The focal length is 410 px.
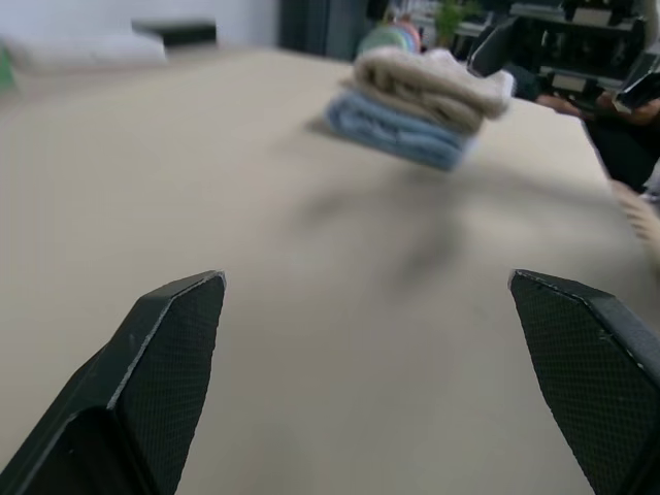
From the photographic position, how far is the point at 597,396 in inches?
2.69

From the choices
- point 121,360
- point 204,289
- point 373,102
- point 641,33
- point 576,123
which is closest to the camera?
point 121,360

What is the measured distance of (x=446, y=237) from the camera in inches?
11.25

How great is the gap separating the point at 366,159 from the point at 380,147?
38mm

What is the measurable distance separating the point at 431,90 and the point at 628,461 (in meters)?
0.391

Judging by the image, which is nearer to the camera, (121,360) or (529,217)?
(121,360)

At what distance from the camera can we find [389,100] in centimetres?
41.5

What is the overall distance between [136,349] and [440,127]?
1.297ft

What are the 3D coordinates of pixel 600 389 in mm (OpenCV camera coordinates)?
(46, 24, 68)

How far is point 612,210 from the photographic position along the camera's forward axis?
0.370 metres

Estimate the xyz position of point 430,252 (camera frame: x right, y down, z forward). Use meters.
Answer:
(0.066, 0.002, 0.267)

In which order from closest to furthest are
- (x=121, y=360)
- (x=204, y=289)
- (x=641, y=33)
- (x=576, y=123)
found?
(x=121, y=360) < (x=204, y=289) < (x=641, y=33) < (x=576, y=123)

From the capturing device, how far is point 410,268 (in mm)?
248

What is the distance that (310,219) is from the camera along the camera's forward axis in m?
0.281

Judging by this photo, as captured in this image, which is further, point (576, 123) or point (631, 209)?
point (576, 123)

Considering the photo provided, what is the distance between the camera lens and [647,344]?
63 millimetres

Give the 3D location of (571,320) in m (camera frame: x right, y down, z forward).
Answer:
(0.046, 0.013, 0.076)

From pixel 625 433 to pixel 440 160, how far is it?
14.39 inches

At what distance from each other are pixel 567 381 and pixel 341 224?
211 mm

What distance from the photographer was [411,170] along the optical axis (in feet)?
1.263

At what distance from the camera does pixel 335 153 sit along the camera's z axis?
40.0 cm

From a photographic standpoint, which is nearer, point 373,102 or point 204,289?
point 204,289

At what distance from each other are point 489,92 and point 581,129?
32.2cm
